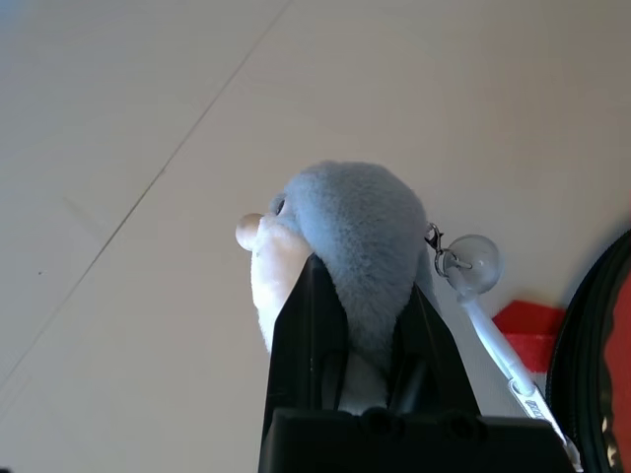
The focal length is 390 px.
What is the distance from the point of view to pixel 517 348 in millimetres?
160

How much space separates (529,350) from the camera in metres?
0.157

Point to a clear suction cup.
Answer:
(471, 265)

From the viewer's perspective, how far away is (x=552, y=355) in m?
0.151

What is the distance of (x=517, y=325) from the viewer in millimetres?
162

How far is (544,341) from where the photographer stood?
15.5cm
